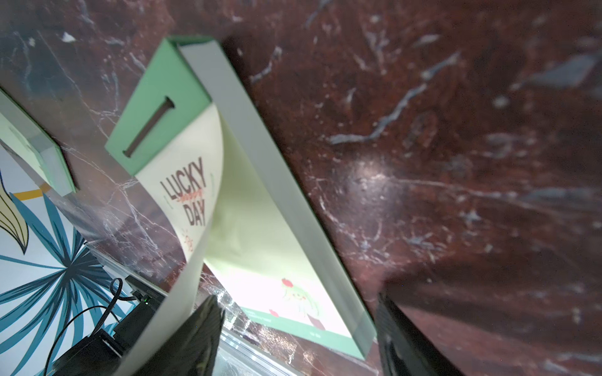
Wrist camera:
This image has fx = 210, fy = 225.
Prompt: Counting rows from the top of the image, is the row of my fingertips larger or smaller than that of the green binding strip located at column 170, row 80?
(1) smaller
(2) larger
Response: 2

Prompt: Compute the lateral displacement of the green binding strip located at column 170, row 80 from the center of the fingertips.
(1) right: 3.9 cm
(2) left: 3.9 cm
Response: 2

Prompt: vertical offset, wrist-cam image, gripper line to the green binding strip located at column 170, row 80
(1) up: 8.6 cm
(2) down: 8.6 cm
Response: 1

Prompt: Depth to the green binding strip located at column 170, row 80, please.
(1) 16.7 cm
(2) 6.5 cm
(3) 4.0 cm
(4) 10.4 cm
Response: 2

